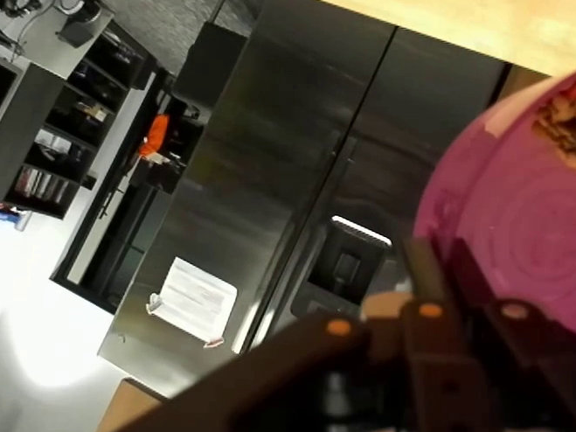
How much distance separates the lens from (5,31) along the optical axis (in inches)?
195.25

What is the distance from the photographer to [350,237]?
7.467ft

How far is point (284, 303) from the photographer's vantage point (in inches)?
88.14

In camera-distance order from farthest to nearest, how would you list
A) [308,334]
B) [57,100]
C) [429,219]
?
[57,100]
[429,219]
[308,334]

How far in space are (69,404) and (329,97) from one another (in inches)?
178.30

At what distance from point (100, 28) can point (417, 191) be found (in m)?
4.003

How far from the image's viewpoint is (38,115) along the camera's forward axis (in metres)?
5.202

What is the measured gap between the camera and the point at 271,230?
228.9 centimetres

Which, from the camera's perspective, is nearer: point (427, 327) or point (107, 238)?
point (427, 327)

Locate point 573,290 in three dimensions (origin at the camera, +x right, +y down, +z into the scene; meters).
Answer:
(0.090, 0.023, 0.197)

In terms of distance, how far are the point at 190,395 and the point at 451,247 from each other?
0.263 ft

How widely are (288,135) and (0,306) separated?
185.22 inches

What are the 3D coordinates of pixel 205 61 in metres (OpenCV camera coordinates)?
(-0.452, -0.857, 3.575)

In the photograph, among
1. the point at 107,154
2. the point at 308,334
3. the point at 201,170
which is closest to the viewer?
the point at 308,334

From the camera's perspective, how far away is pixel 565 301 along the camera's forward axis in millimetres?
196

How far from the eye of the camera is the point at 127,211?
6730mm

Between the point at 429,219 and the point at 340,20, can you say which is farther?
the point at 340,20

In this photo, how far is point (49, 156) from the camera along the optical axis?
19.403 feet

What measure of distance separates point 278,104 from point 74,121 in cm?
417.1

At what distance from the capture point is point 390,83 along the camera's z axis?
229.0 cm

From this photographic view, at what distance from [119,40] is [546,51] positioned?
6.131 meters

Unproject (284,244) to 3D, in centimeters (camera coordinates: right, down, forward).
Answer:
(-1.0, 10.0, 227.3)

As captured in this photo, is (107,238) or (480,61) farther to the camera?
(107,238)
